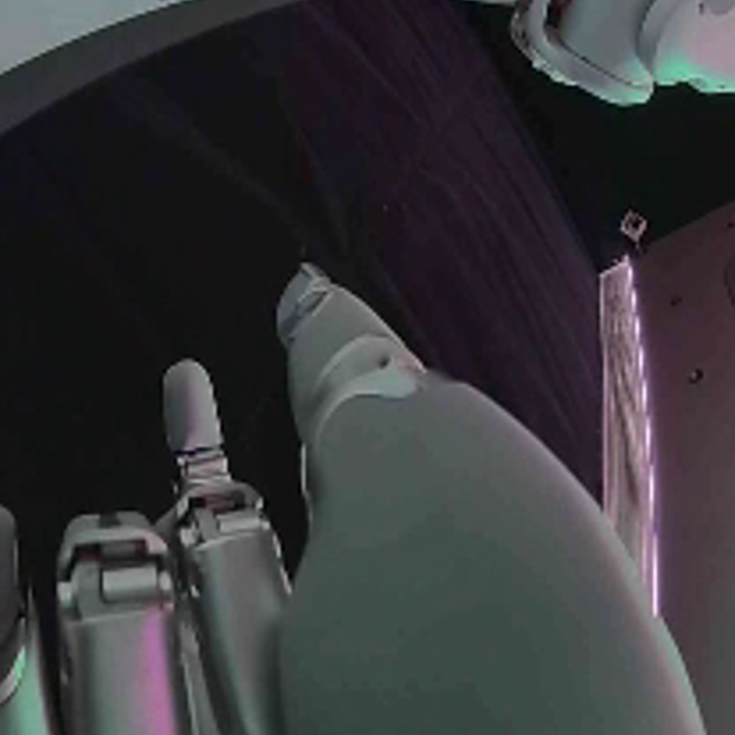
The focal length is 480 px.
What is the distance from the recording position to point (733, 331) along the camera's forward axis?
1.993 m

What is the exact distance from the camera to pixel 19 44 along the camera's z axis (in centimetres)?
20.6

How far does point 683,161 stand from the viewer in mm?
2595

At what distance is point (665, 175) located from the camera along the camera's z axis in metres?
2.693

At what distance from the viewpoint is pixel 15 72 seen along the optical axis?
0.788 feet

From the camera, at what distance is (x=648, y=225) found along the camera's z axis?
289.6 cm

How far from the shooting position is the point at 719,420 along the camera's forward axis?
1775 mm
